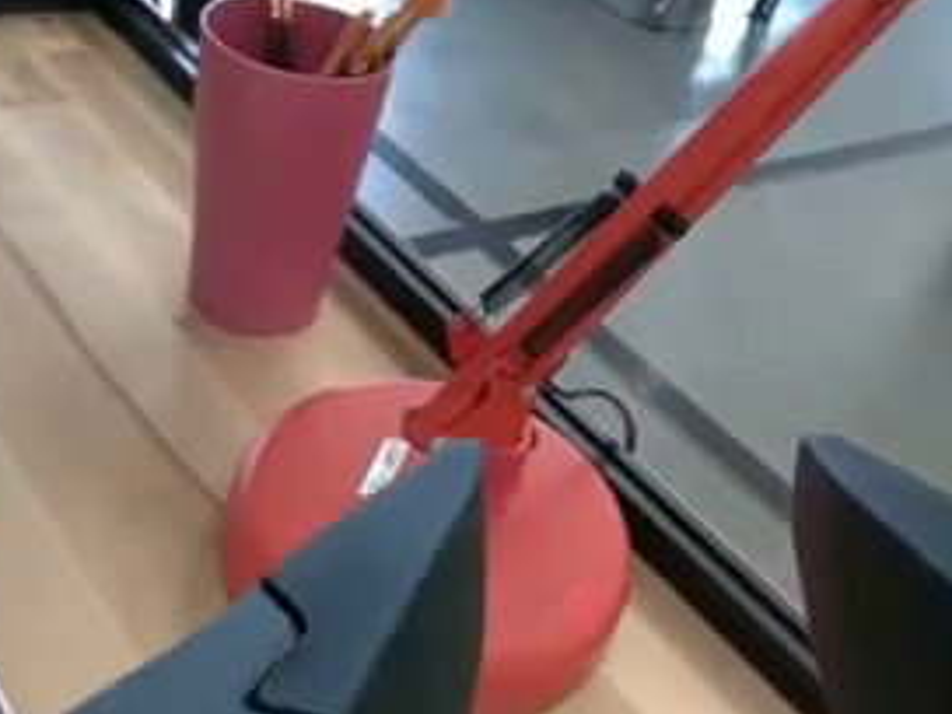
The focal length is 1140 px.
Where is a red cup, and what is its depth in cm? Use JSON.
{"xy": [288, 120], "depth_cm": 43.3}
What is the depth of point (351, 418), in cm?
43.1
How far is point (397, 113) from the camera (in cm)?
258.1
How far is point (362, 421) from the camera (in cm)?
43.2
